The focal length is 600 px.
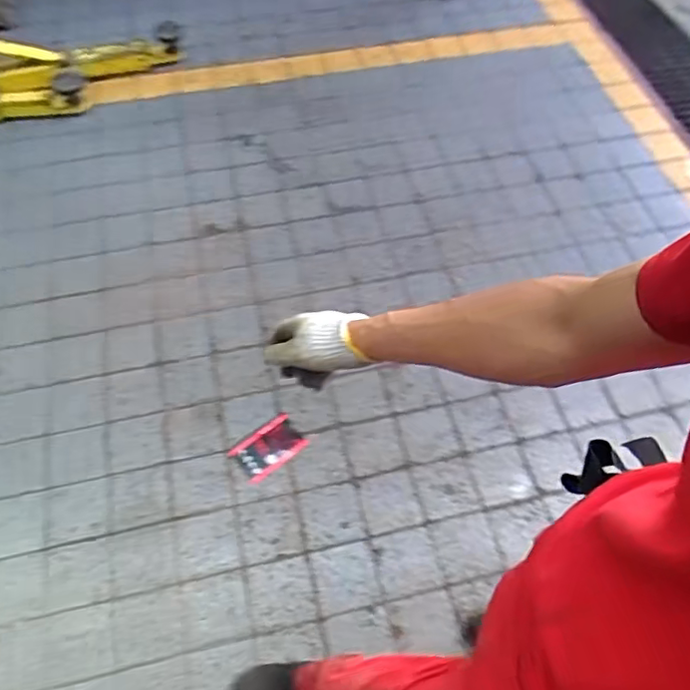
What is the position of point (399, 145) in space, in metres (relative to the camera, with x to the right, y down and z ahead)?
(0.197, -0.726, 2.168)

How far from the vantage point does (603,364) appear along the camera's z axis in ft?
1.650

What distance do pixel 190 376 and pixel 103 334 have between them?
302 millimetres

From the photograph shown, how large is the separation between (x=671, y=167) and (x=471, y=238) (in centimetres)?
85.4

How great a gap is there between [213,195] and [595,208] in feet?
4.382

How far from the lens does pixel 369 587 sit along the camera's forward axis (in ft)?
4.688

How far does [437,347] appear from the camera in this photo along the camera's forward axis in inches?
24.19

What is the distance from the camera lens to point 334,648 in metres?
1.359

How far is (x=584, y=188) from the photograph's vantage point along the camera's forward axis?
212.3 centimetres

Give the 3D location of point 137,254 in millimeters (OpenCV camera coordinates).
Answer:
(-678, -294, 1945)

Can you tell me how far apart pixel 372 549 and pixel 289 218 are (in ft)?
3.692

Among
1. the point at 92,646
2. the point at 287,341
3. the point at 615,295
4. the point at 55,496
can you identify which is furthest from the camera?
the point at 55,496

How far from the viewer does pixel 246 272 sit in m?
1.916

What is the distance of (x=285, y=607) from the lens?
139.7cm

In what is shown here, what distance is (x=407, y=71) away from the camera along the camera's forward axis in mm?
2349

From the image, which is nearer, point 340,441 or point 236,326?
point 340,441

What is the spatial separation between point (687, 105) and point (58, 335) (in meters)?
2.519

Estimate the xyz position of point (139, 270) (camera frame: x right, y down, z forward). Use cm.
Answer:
(-65.7, -23.7, 190.4)

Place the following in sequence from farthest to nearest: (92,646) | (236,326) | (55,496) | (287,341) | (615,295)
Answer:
(236,326), (55,496), (92,646), (287,341), (615,295)

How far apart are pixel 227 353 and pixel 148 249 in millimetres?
494

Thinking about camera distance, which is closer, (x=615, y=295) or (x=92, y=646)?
(x=615, y=295)

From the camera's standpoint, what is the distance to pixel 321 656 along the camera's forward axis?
134.4 cm

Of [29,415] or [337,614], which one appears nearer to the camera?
[337,614]
